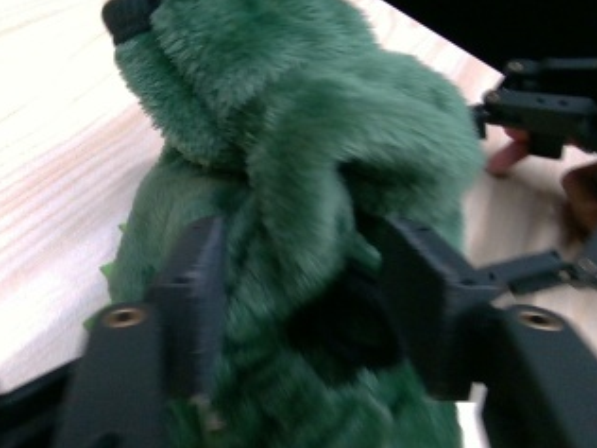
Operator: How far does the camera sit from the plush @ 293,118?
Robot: around 9.5 centimeters
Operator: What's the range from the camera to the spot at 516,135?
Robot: around 25.2 centimeters
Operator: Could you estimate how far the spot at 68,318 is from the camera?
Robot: around 14.4 centimeters
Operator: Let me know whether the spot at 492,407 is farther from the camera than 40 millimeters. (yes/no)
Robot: yes
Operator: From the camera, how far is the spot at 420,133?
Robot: around 9.6 centimeters
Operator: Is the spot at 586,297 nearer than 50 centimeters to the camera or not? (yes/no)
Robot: yes
